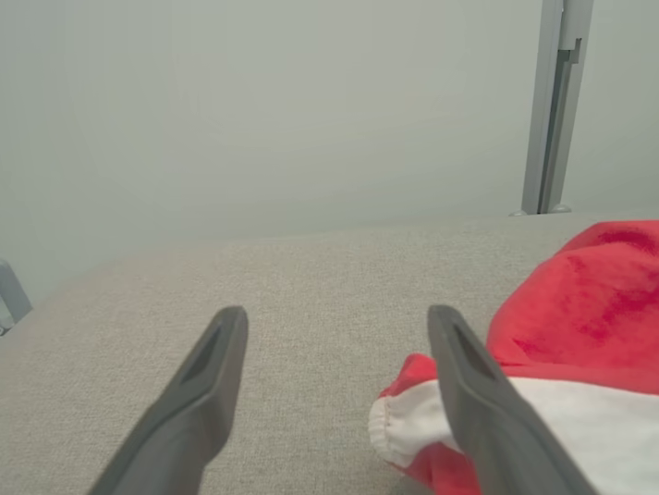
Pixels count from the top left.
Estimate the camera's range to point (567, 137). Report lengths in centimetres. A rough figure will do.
72cm

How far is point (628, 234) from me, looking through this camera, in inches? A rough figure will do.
8in

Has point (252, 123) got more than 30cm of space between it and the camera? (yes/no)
Yes

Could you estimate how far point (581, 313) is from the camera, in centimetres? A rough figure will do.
17cm

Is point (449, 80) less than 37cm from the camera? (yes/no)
No

